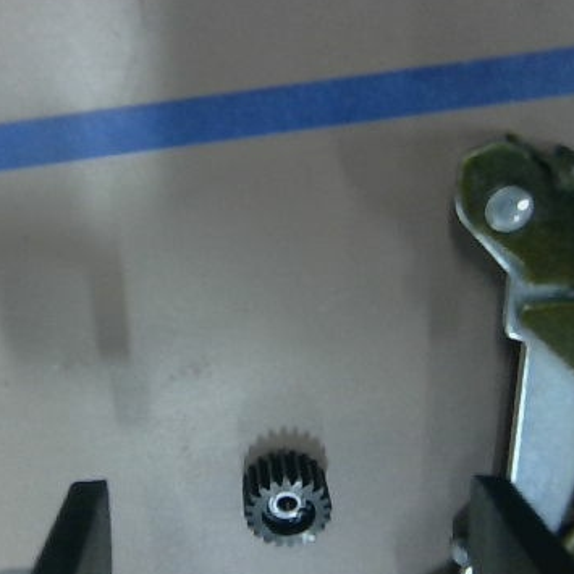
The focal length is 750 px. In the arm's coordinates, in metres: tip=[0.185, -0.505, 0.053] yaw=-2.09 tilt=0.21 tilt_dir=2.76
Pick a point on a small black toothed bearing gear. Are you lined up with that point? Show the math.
Small black toothed bearing gear: at (287, 506)
Going straight down, the gripper lands at: (276, 434)
Error right in the picture ≈ 0.003 m
Error up in the picture ≈ -0.017 m
Picture right, in the arm's axes = (cos(yaw), sin(yaw)) = (cos(-2.09), sin(-2.09)) = (-0.496, -0.868)
Picture up, in the arm's axes = (-sin(yaw), cos(yaw)) = (0.868, -0.496)
Move = error right × picture right + error up × picture up = 0.003 × (-0.496, -0.868) + (-0.017) × (0.868, -0.496) = (-0.016, 0.006) m
New position = tip + move = (0.185, -0.505) + (-0.016, 0.006) = (0.169, -0.499) m
Length of the move = √((-0.016)² + 0.006²) = 0.017 m
Lined up (within 0.02 m)? 0.017 < 0.02, so yes
